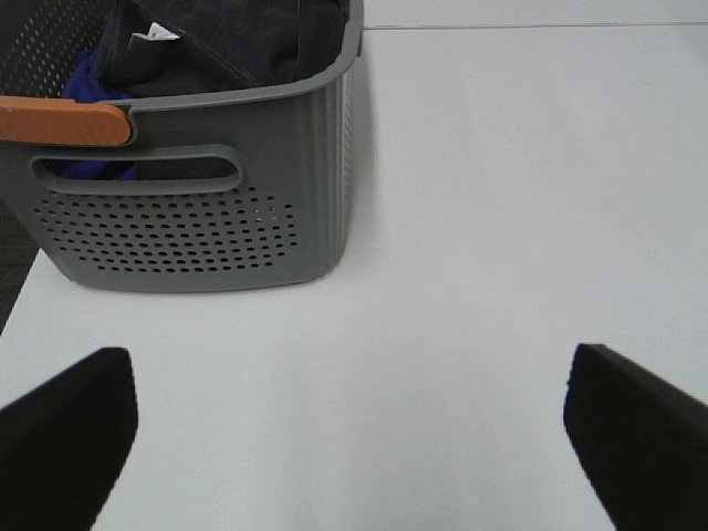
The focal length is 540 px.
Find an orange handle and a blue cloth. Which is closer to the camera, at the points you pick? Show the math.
Orange handle: at (61, 118), depth ≈ 28.4 cm
Blue cloth: at (82, 84), depth ≈ 47.3 cm
Comparison: 28.4 < 47.3
Answer: orange handle
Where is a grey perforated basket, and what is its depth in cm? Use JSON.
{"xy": [189, 228], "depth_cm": 36.7}
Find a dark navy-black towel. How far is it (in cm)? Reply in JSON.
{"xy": [238, 38], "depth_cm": 44.8}
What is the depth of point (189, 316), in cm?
42.3
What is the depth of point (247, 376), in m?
0.39
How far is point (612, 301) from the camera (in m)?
0.43
